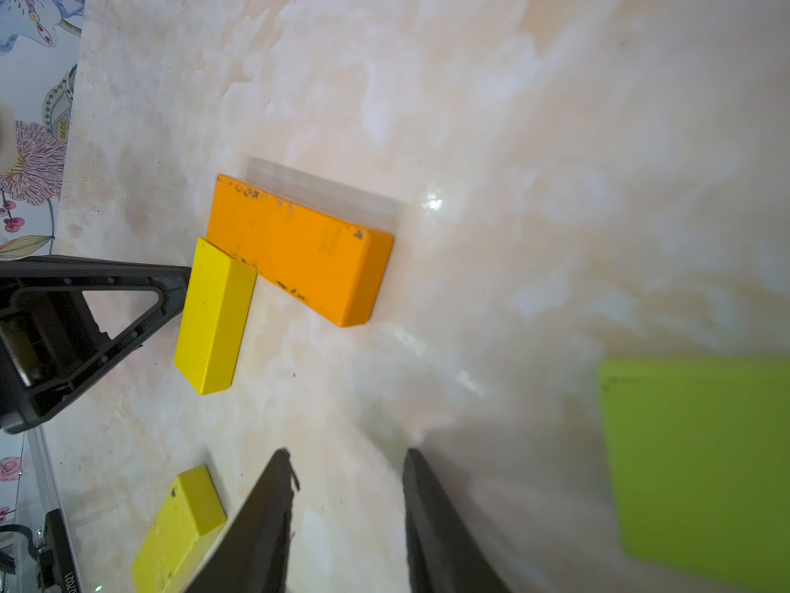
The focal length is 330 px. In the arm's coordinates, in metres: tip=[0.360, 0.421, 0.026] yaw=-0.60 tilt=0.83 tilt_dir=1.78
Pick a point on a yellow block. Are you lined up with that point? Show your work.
Yellow block: pixel (222, 278)
Where the gripper would land if lowered straight down: (379, 462)
Gap right in the image ≈ -0.066 m
Gap up in the image ≈ 0.057 m
Image right, in the arm's axes = (cos(yaw), sin(yaw)) = (cos(-0.60), sin(-0.60)) = (0.825, -0.565)
Image up, in the arm's axes = (-sin(yaw), cos(yaw)) = (0.565, 0.825)
Move = gap right × image right + gap up × image up = -0.066 × (0.825, -0.565) + 0.057 × (0.565, 0.825) = (-0.022, 0.084) m
Goal = tip + move = (0.360, 0.421) + (-0.022, 0.084) = (0.338, 0.505) m
Distance to move = √((-0.022)² + 0.084²) = 0.087 m
Lined up (within 0.02 m)? 0.087 ≥ 0.02, so no
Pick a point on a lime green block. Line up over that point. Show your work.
Lime green block: pixel (723, 429)
Where the gripper would land if lowered straight down: (379, 462)
Gap right in the image ≈ 0.073 m
Gap up in the image ≈ 0.028 m
Image right, in the arm's axes = (cos(yaw), sin(yaw)) = (cos(-0.60), sin(-0.60)) = (0.825, -0.565)
Image up, in the arm's axes = (-sin(yaw), cos(yaw)) = (0.565, 0.825)
Move = gap right × image right + gap up × image up = 0.073 × (0.825, -0.565) + 0.028 × (0.565, 0.825) = (0.076, -0.018) m
Goal = tip + move = (0.360, 0.421) + (0.076, -0.018) = (0.436, 0.403) m
Distance to move = √(0.076² + (-0.018)²) = 0.078 m
Lined up to begin with (within 0.02 m)? 0.078 ≥ 0.02, so no
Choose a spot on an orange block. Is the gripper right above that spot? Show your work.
Orange block: pixel (325, 258)
Where the gripper would land if lowered straight down: (379, 462)
Gap right in the image ≈ -0.009 m
Gap up in the image ≈ 0.059 m
Image right, in the arm's axes = (cos(yaw), sin(yaw)) = (cos(-0.60), sin(-0.60)) = (0.825, -0.565)
Image up, in the arm's axes = (-sin(yaw), cos(yaw)) = (0.565, 0.825)
Move = gap right × image right + gap up × image up = -0.009 × (0.825, -0.565) + 0.059 × (0.565, 0.825) = (0.026, 0.054) m
Goal = tip + move = (0.360, 0.421) + (0.026, 0.054) = (0.386, 0.475) m
Distance to move = √(0.026² + 0.054²) = 0.060 m
Lined up (within 0.02 m)? 0.060 ≥ 0.02, so no
